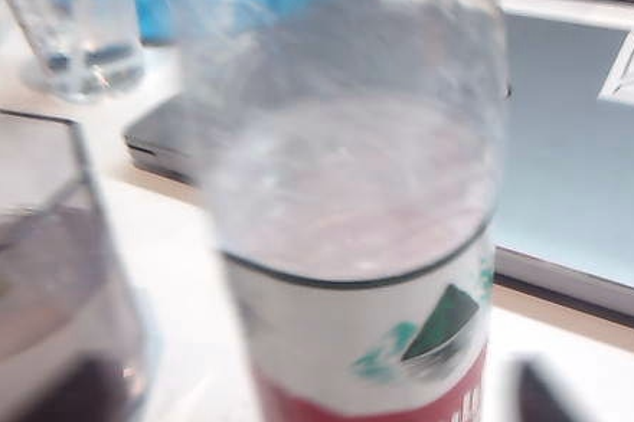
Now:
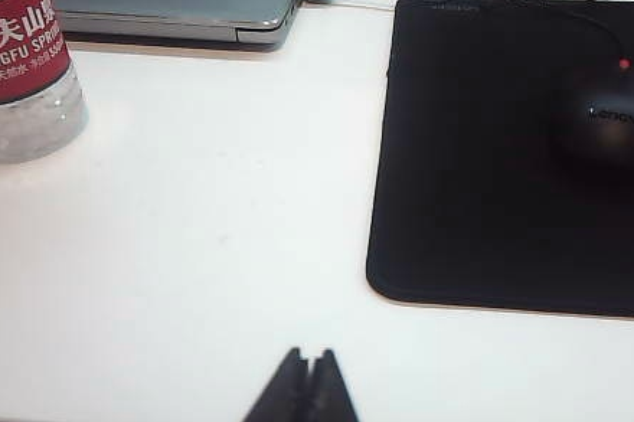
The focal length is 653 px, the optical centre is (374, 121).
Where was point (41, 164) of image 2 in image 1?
out of view
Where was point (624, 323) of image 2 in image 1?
out of view
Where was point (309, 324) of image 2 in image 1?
out of view
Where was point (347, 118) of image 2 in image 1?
out of view
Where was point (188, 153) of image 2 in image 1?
out of view
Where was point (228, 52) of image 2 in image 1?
out of view
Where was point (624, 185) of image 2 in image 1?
out of view
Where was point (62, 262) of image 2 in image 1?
out of view
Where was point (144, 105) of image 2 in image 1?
out of view
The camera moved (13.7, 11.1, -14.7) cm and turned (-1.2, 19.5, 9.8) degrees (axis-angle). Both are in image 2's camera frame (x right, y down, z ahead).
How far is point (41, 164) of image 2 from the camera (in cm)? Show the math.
Match in image 1: out of view, so can't triangulate
Depth by eye ≈ 33.0 cm
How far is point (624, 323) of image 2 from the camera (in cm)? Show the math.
Match in image 1: out of view, so can't triangulate
Depth by eye ≈ 25.2 cm
